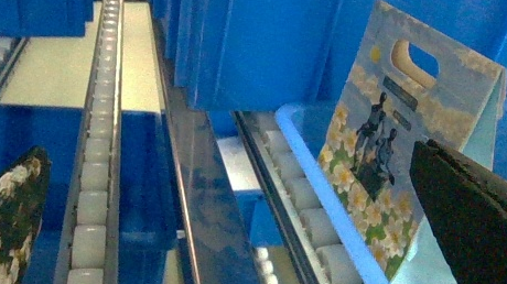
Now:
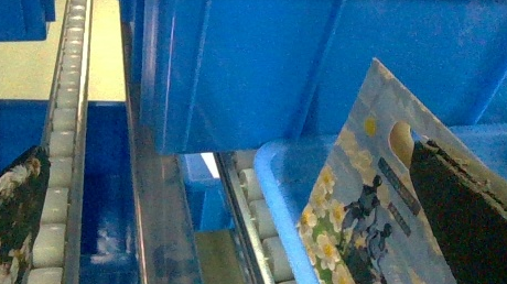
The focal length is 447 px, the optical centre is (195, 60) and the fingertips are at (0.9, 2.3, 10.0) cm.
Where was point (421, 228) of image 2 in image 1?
[419, 118]
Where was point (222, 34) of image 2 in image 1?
out of view
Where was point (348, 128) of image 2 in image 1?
[357, 63]
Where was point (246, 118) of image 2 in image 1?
[268, 78]
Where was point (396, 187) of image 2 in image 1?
[398, 95]
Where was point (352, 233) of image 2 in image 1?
[363, 152]
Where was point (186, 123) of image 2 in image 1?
[216, 78]
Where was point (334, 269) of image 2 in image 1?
[349, 189]
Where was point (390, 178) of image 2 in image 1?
[393, 90]
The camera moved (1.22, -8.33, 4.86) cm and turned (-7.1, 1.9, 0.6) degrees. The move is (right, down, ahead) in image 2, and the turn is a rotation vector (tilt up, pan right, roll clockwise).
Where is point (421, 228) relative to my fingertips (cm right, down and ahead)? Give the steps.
In image 1: (419, 118)
Lens distortion: small
With the camera's turn undone = (419, 118) rotated by (7.1, -1.9, -0.6) degrees = (399, 60)
Shift in y = 60 - 228 = -168 px
Pixels from centre = 60 - 60 = 0 px
Depth = (focal length · move down - pixels from centre · move ahead) / shift = (447 · (-8.33) - 0 · 4.86) / (-168) = (-3723.51 - 0) / (-168) = -3723.51 / (-168) = 22.2 cm
Right of the camera = (x - centre x) · depth / focal length = (421 - 195) · 22.2 / 447 = 11.2 cm
Down from the camera = (y - centre y) · depth / focal length = (228 - 60) · 22.2 / 447 = 8.3 cm
Offset = (right, down, depth) - fingertips = (11.2, 8.3, 22.2) - (0.9, 2.3, 10.0) = (10.3, 6.0, 12.2) cm
Between the fingers? no
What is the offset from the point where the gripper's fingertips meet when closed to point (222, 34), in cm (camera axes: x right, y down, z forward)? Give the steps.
In image 1: out of view, so can't triangulate
Depth by eye ≈ 30.7 cm
Right of the camera = (x - centre x) · depth / focal length = (222 - 195) · 30.7 / 447 = 1.9 cm
Down from the camera = (y - centre y) · depth / focal length = (34 - 60) · 30.7 / 447 = -1.8 cm
Offset = (right, down, depth) - fingertips = (1.9, -1.8, 30.7) - (0.9, 2.3, 10.0) = (1.0, -4.1, 20.7) cm
Between the fingers? no
